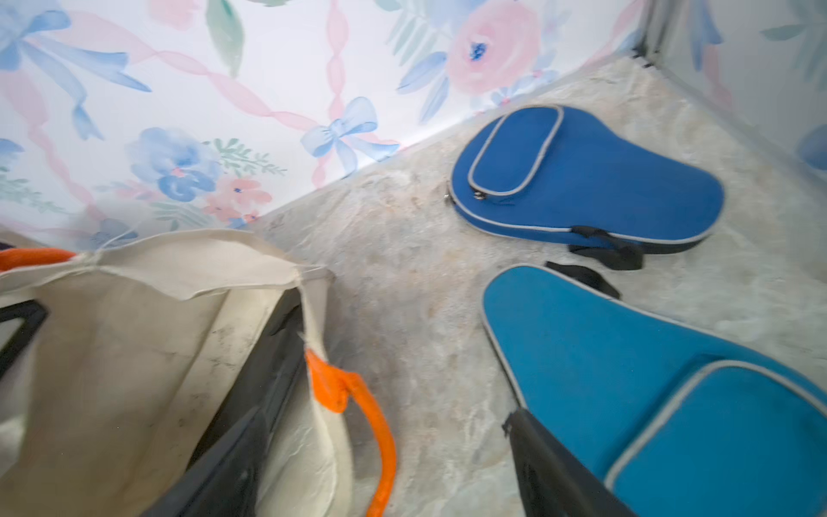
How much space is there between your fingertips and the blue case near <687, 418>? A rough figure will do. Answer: About 30 cm
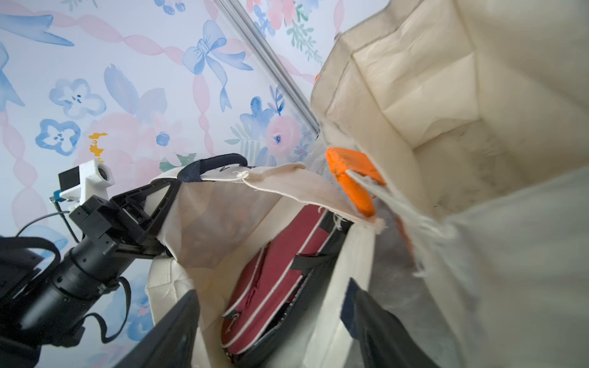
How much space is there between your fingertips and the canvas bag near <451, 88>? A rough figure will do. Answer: About 36 cm
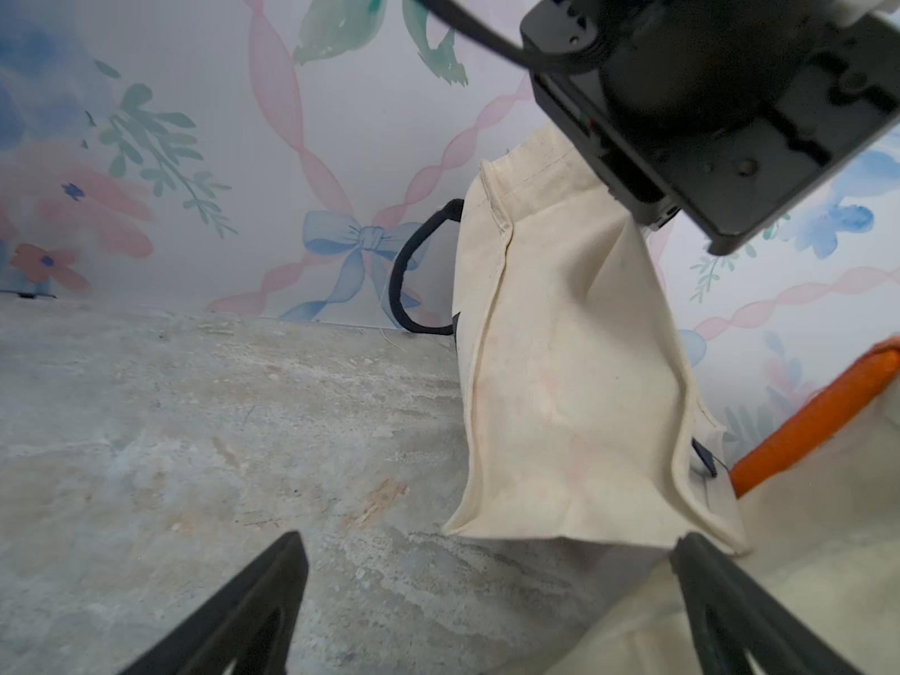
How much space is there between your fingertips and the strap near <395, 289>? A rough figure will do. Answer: About 36 cm
